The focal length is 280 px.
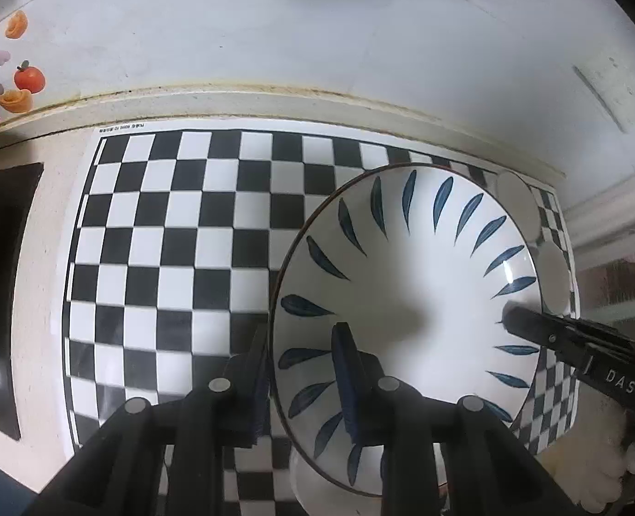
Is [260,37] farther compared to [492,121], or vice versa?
[492,121]

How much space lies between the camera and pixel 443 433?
0.065 meters

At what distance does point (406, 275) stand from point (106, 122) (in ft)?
1.498

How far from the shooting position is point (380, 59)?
0.270 metres

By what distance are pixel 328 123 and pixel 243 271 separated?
0.245 meters

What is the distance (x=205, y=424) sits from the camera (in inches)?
2.33

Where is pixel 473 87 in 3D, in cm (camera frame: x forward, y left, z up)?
(29.1, -22.0, 23.2)

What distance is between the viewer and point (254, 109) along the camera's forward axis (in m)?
0.341

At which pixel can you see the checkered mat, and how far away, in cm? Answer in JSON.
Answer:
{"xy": [189, 238], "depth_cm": 29.6}

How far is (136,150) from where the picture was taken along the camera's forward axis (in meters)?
0.306

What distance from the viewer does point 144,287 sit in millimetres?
271

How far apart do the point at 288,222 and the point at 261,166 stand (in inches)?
3.24

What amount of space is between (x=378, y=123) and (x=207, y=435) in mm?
417

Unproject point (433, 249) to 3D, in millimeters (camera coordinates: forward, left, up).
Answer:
(185, -81, 6)

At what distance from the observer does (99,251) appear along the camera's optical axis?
0.871ft

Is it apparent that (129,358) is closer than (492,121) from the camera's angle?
Yes

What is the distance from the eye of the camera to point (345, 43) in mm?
248

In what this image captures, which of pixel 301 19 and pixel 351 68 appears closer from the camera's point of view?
pixel 301 19

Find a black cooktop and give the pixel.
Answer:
(0, 266)

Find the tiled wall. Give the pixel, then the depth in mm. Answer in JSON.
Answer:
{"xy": [299, 37], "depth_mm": 239}
